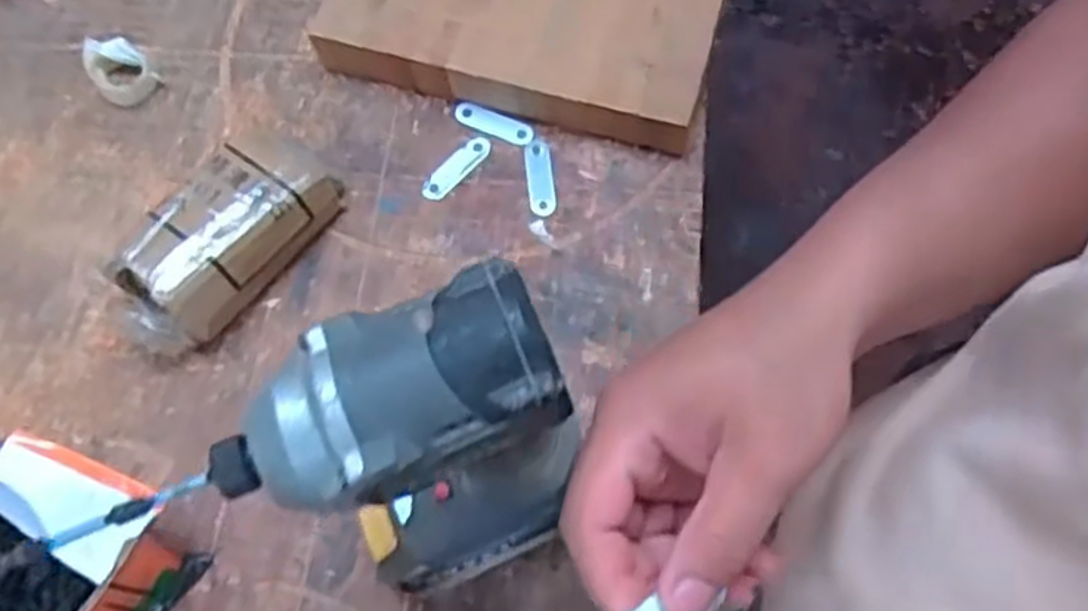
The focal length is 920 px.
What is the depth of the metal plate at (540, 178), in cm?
59.9
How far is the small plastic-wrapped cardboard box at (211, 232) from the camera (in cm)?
55.2
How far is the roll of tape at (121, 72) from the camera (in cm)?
62.1
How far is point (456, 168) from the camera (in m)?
0.60
